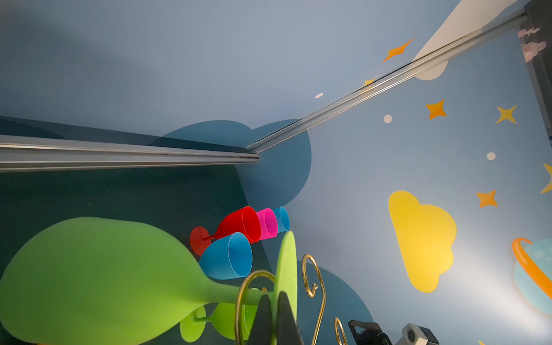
Given the surface at 136,25 and the surface at 285,170, return the one closer to the camera. Tell me briefly.
=> The surface at 136,25 is in front.
Which is nearer to the camera, would you say: the surface at 347,23 or the surface at 99,82? Tell me briefly.
=> The surface at 99,82.
Would you say the surface at 365,74 lies more than 0.3 meters from where the camera is? Answer yes or no.
=> yes
How much distance separates the camera from the surface at 118,78? A rough figure will do. Tell me briefly.
=> Roughly 0.23 meters.
How far away does the surface at 398,37 sit from the point where this was shot? A rough figure will do. Tell me briefly.
=> Around 0.39 meters.
Compute the norm of the vector from the surface at 347,23 to the surface at 398,37. A rough figure will do. Tell me briefly.
=> Just about 0.19 meters.
If I drew a straight line from the surface at 136,25 to the surface at 99,82, how long would it be? A rough figure will do. Tell me briefly.
=> ~0.09 meters
